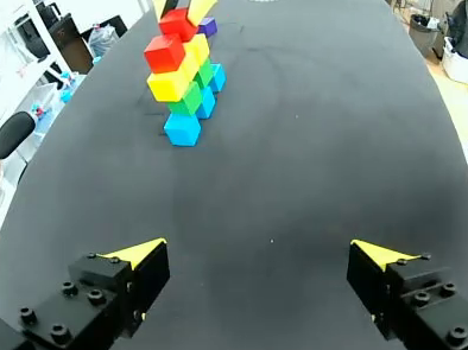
**I'm about to grab the blue cube near [181, 128]. How wide is it? Answer in a sentence.**
A gripper closing on the blue cube near [181, 128] needs an opening of about 43 mm.

**please estimate depth for the green cube near [189, 105]
Answer in a sentence.**
The range from the camera to the green cube near [189, 105] is 268 mm.

